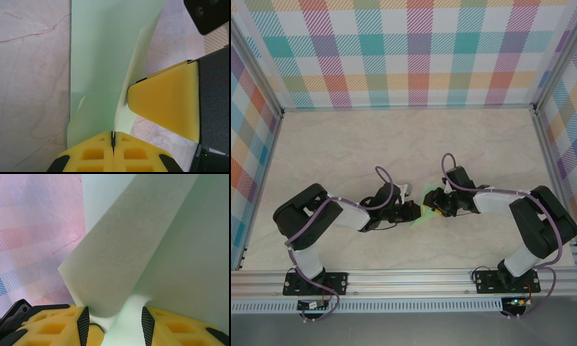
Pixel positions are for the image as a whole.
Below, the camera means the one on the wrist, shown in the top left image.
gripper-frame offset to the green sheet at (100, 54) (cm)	0.9 left, then 4.8 up, then 3.7 forward
